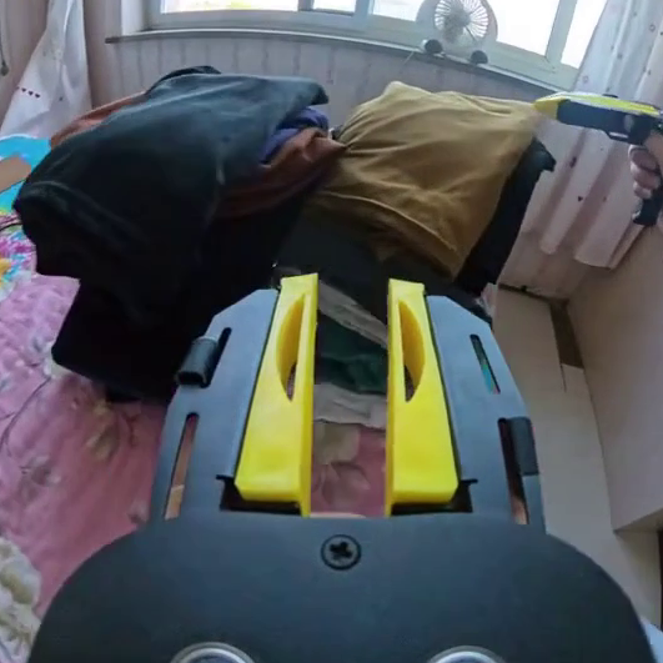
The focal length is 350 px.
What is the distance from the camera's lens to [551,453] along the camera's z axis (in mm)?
1211

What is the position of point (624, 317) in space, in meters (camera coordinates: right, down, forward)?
(1.291, -0.012, 1.219)

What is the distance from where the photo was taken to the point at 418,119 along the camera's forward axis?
387 millimetres

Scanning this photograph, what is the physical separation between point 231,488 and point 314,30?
1814 mm

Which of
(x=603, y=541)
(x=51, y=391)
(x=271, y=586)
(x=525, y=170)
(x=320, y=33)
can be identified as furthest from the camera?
(x=320, y=33)

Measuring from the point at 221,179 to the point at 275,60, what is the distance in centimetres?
147.3

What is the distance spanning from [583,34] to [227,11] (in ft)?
5.695

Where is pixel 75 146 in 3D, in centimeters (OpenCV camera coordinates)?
(-23.8, -15.6, 24.1)

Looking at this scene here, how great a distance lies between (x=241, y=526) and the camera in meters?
0.055

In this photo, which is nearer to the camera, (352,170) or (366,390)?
(352,170)

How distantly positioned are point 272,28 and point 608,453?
2450 mm

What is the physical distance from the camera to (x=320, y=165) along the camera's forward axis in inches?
15.73

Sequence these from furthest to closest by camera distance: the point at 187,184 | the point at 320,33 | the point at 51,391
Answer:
1. the point at 320,33
2. the point at 51,391
3. the point at 187,184

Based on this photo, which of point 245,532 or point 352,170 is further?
point 352,170

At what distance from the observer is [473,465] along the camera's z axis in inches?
2.67

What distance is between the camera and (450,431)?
7.4 cm

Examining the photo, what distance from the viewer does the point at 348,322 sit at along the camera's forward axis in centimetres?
48.7

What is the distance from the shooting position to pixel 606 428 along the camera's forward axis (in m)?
1.210

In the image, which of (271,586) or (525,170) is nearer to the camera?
(271,586)

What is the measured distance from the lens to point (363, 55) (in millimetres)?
1171

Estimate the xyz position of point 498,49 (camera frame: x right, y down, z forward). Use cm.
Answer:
(72.3, -120.5, 108.6)

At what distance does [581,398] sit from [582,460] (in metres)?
0.314

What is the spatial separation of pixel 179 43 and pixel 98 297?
66.14 inches
